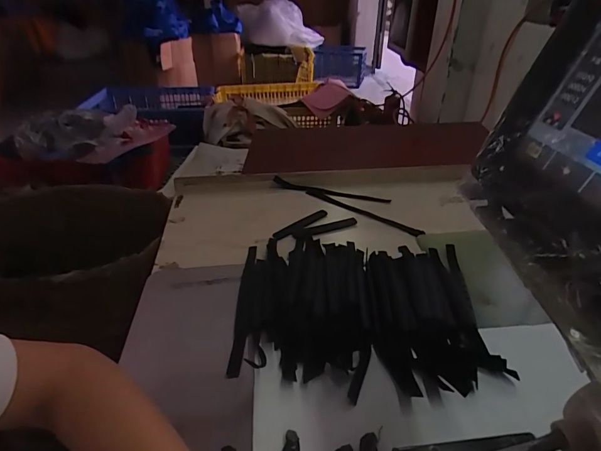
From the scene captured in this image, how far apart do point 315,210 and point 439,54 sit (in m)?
2.301

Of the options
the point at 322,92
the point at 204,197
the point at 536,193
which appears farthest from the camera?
the point at 322,92

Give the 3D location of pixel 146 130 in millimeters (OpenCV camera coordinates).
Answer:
(-498, -305, 1237)

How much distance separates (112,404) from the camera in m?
0.305

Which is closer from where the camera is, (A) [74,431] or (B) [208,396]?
(A) [74,431]

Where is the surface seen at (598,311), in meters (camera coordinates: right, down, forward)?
(0.113, 0.033, 0.146)

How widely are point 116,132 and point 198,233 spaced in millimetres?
709

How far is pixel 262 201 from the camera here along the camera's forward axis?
2.330 ft

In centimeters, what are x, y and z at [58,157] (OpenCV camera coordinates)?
(-65.3, -18.4, 103.5)

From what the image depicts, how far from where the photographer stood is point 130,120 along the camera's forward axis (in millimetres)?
1132

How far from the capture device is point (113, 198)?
751 mm

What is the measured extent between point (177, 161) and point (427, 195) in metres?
0.983

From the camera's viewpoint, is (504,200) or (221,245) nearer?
(504,200)

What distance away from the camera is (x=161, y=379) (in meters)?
0.398

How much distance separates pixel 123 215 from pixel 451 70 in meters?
2.420

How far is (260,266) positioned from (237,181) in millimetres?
247

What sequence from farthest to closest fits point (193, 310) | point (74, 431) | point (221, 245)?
point (221, 245) > point (193, 310) > point (74, 431)

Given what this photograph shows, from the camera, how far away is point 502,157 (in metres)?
0.228

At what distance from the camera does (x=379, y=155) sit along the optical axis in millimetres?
1253

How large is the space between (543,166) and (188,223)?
0.549 meters

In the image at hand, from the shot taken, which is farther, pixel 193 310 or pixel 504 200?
pixel 193 310

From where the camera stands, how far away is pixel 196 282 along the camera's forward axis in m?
0.526

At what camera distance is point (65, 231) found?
0.747 m
